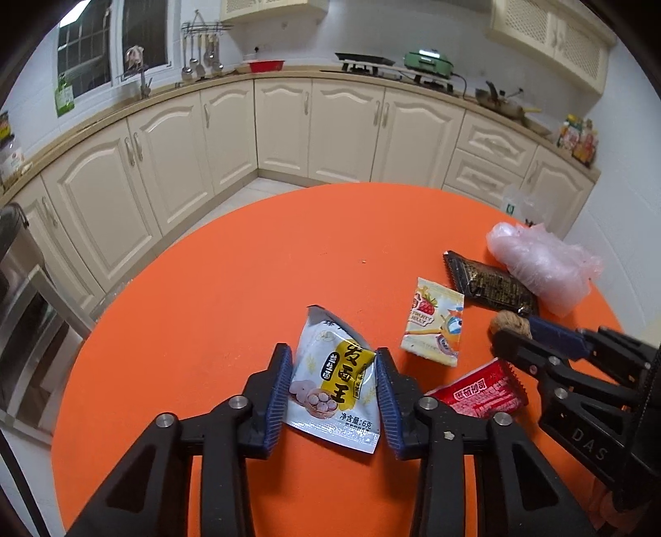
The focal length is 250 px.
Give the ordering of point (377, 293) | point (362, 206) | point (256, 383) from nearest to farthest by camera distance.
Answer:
point (256, 383)
point (377, 293)
point (362, 206)

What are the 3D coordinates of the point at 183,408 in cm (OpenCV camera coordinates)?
(-8.6, 7.7, 12.0)

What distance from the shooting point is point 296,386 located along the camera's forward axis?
10.8 centimetres

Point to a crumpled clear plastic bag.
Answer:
[545,264]

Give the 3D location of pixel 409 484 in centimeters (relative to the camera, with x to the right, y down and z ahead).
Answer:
(4.4, 11.5, 10.4)

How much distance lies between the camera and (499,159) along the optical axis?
868 mm

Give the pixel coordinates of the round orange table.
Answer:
[231, 298]

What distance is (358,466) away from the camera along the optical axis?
111mm

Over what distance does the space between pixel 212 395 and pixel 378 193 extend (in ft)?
0.854

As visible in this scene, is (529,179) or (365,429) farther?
(529,179)

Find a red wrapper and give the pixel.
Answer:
(483, 393)

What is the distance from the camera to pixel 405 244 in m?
0.230

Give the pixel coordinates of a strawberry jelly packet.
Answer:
[434,322]

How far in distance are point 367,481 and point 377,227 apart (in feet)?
0.689

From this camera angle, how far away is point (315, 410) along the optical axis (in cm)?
10.4

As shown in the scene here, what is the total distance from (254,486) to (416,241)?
9.19 inches

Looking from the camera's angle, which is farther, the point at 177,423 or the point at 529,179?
the point at 529,179

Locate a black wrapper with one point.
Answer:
(488, 283)

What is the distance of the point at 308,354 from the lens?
0.115 metres

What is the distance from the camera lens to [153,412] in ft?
0.372

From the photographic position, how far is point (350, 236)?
9.02 inches

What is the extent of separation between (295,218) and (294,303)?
0.097 meters
